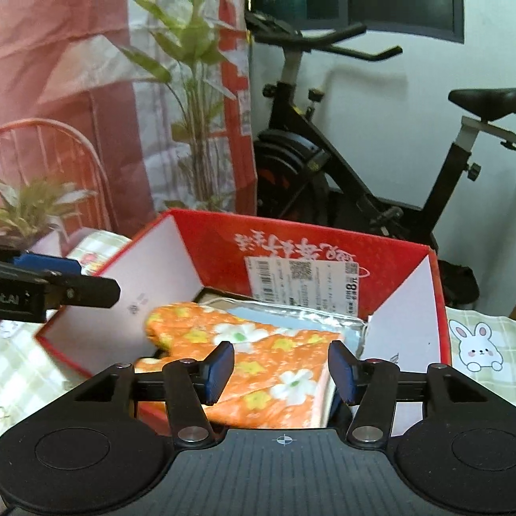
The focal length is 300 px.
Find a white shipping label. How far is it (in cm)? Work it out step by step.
Location: (303, 278)
Edge pixels: (249, 283), (358, 289)
Span in the image = sqrt((358 - 249)^2 + (289 - 283)^2) = 109 px
Physical span ≈ 13.0 cm
Depth = focal length * physical span / span in the image = 300 * 13.0 / 109 = 35.8 cm
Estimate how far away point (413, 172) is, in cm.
100.9
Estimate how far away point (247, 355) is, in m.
0.250
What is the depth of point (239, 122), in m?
0.812
